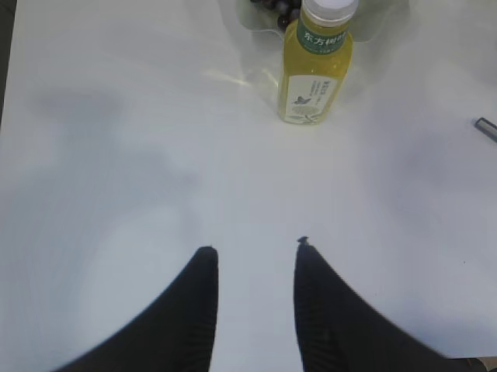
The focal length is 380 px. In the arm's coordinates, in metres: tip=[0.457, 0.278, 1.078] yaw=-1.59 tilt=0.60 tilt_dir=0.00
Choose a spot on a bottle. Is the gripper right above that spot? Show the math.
Bottle: at (314, 70)
Spot straight below the gripper: (254, 266)
Offset right in the picture ~ 0.051 m
Offset up in the picture ~ 0.169 m
Picture right, in the arm's axes = (cos(yaw), sin(yaw)) = (cos(-1.59), sin(-1.59)) = (-0.019, -1.000)
Picture up, in the arm's axes = (-sin(yaw), cos(yaw)) = (1.000, -0.019)
Move = offset right * picture right + offset up * picture up = 0.051 * (-0.019, -1.000) + 0.169 * (1.000, -0.019) = (0.168, -0.054) m
New position = tip + move = (0.457, 0.278) + (0.168, -0.054) = (0.625, 0.224) m
Length of the move = sqrt(0.168**2 + (-0.054)**2) = 0.176 m
Lined up (within 0.02 m)? 0.176 >= 0.02, so no
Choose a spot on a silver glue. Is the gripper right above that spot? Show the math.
Silver glue: at (485, 129)
Spot straight below the gripper: (254, 266)
Offset right in the picture ~ 0.269 m
Offset up in the picture ~ 0.160 m
Picture right, in the arm's axes = (cos(yaw), sin(yaw)) = (cos(-1.59), sin(-1.59)) = (-0.019, -1.000)
Picture up, in the arm's axes = (-sin(yaw), cos(yaw)) = (1.000, -0.019)
Move = offset right * picture right + offset up * picture up = 0.269 * (-0.019, -1.000) + 0.160 * (1.000, -0.019) = (0.155, -0.272) m
New position = tip + move = (0.457, 0.278) + (0.155, -0.272) = (0.612, 0.006) m
Length of the move = sqrt(0.155**2 + (-0.272)**2) = 0.313 m
Lined up (within 0.02 m)? 0.313 >= 0.02, so no
